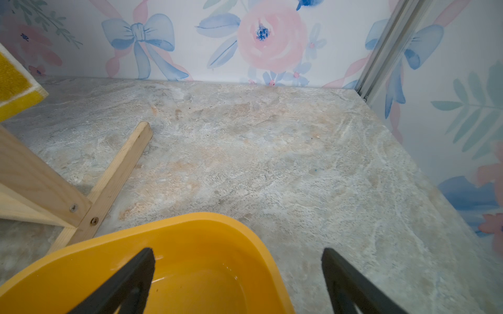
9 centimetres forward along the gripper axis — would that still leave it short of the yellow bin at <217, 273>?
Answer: No
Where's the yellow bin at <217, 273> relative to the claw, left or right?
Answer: Left
